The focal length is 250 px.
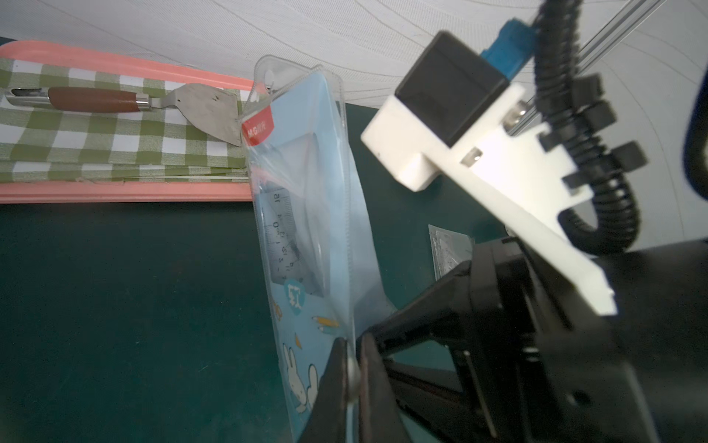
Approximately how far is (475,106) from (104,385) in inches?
12.24

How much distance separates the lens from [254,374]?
236mm

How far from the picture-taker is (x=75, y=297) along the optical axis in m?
0.217

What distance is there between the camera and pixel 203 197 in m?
0.293

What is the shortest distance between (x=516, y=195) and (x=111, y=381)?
0.307 m

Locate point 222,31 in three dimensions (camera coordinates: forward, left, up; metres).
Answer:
(0.363, 0.188, 0.251)

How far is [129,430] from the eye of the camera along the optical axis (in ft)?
0.630

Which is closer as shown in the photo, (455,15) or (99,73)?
(99,73)

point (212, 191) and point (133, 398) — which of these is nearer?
point (133, 398)

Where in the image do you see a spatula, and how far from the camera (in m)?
[207, 107], 0.335 m

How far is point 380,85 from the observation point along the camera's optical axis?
49.9 cm

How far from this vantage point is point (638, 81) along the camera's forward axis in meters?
0.486

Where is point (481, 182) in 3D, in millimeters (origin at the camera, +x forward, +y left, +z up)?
(84, -45, 10)

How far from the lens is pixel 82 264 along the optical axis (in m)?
0.229

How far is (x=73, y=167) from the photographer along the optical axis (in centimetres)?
25.5

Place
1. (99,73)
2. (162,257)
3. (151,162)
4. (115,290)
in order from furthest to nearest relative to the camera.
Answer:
(99,73) > (151,162) > (162,257) > (115,290)

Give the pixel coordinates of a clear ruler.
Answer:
[284, 238]

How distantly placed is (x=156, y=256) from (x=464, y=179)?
296 millimetres
